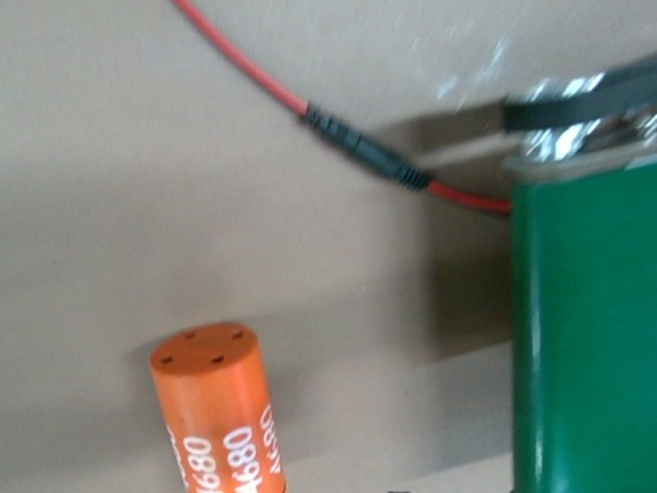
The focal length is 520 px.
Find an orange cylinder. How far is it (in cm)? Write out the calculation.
Position in the image: (208, 369)
Edges: (171, 441), (271, 413)
Size in the image = √((271 - 171)² + (441 - 413)²) = 104 px
Real size ≈ 4.3 cm
Distance from the camera = focal length × real size / size in the image = 520 × 4.3 / 104 = 21.5 cm
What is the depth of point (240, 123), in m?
0.20
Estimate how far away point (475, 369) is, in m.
0.27
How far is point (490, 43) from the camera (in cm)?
20.6
